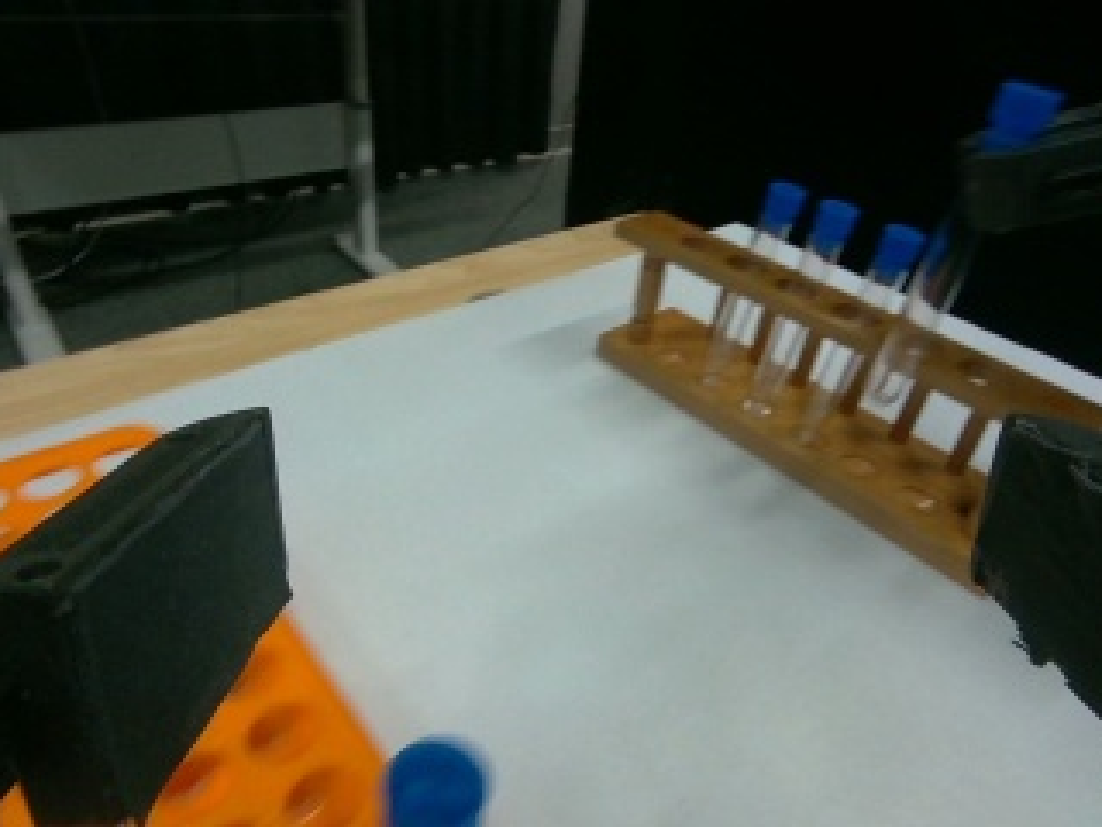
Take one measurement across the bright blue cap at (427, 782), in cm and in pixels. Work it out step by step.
Real size ≈ 1.5 cm
Edge pixels: (387, 782), (483, 782)
Size in pixels = 483 − 387 = 96 px
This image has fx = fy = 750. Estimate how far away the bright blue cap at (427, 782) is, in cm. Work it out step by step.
Depth = focal length × real size / size in pixels = 750 × 1.5 / 96 = 11.7 cm
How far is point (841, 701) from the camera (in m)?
0.271
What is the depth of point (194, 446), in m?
0.076
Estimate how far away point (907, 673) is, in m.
0.283
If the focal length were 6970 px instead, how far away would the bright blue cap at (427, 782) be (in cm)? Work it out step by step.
Depth = focal length × real size / size in pixels = 6970 × 1.5 / 96 = 108.9 cm
